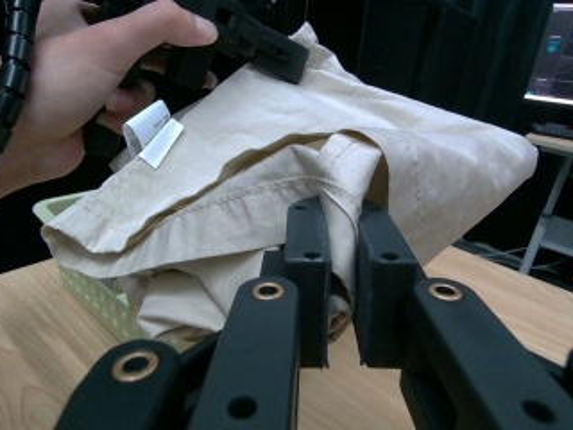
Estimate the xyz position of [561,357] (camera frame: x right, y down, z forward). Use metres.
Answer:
(0.250, 0.130, 0.346)

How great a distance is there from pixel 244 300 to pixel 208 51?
18.6 cm

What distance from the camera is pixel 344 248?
0.093 meters

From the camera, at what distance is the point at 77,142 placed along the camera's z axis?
0.651 ft

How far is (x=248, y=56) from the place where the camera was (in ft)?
0.764

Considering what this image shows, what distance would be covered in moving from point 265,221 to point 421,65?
1617 millimetres

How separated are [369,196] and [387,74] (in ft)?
4.871

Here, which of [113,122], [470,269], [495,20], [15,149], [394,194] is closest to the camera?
[394,194]

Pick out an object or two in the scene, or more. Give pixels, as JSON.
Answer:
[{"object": "small white label", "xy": [151, 131]}]

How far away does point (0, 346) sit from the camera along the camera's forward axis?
0.293 metres

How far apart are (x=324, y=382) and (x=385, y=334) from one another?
0.238 meters

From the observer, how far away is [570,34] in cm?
138.9

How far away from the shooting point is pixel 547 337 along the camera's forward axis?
369 mm

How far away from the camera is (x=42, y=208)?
0.326 meters

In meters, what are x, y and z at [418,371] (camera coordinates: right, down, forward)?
(0.025, 0.029, 0.072)

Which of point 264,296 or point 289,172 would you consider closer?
point 264,296

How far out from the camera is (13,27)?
0.156 m

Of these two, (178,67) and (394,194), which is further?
(178,67)
